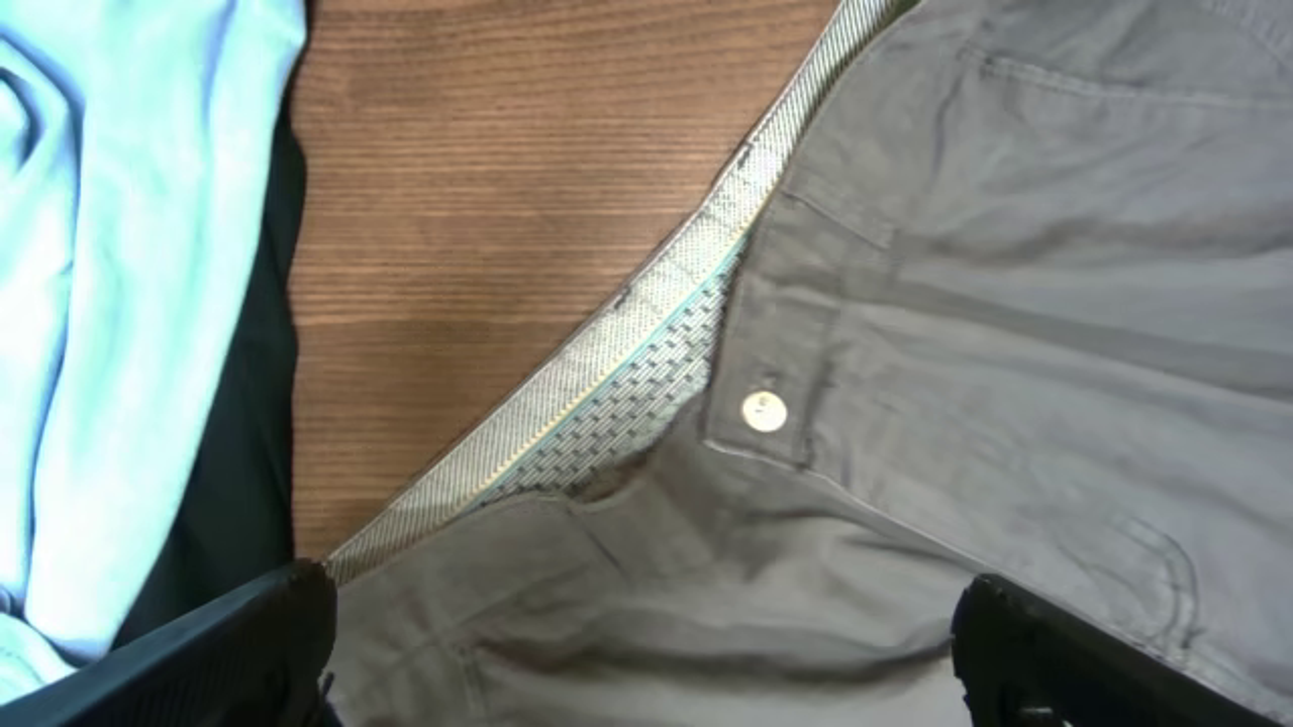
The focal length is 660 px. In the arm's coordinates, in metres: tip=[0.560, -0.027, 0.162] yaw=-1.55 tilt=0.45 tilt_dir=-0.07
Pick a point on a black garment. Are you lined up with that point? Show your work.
Black garment: pixel (227, 546)
Where the gripper would land: (628, 447)
Gap right in the image ≈ -0.150 m
Gap up in the image ≈ -0.036 m
Image right, in the arm's axes = (cos(yaw), sin(yaw)) = (cos(-1.55), sin(-1.55)) = (0.021, -1.000)
Image up, in the arm's axes = (-sin(yaw), cos(yaw)) = (1.000, 0.021)
Move = gap right * image right + gap up * image up = -0.150 * (0.021, -1.000) + (-0.036) * (1.000, 0.021) = (-0.039, 0.149) m
New position = tip + move = (0.560, -0.027) + (-0.039, 0.149) = (0.521, 0.122) m
Distance to move = sqrt((-0.039)^2 + 0.149^2) = 0.154 m
Lined up (within 0.02 m)? 0.154 >= 0.02, so no
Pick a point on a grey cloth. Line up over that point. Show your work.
Grey cloth: pixel (1013, 314)
Where the gripper would land: (628, 447)
Gap right in the image ≈ 0.153 m
Gap up in the image ≈ 0.055 m
Image right, in the arm's axes = (cos(yaw), sin(yaw)) = (cos(-1.55), sin(-1.55)) = (0.021, -1.000)
Image up, in the arm's axes = (-sin(yaw), cos(yaw)) = (1.000, 0.021)
Move = gap right * image right + gap up * image up = 0.153 * (0.021, -1.000) + 0.055 * (1.000, 0.021) = (0.058, -0.152) m
New position = tip + move = (0.560, -0.027) + (0.058, -0.152) = (0.618, -0.179) m
Distance to move = sqrt(0.058^2 + (-0.152)^2) = 0.163 m
Lined up before the move (within 0.02 m)? 0.163 >= 0.02, so no
